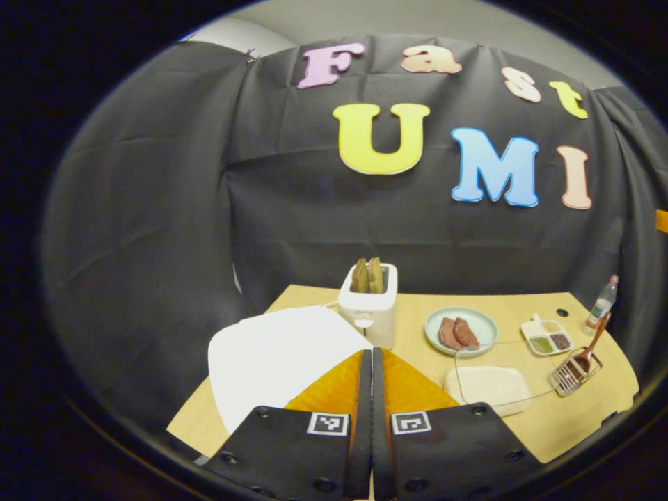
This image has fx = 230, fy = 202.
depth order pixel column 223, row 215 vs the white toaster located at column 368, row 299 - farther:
pixel column 223, row 215
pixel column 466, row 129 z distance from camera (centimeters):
59.5
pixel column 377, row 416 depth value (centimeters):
6.6
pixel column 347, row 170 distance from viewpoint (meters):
0.794
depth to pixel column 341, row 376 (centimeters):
10.7
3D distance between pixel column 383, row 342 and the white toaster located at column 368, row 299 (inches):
5.7
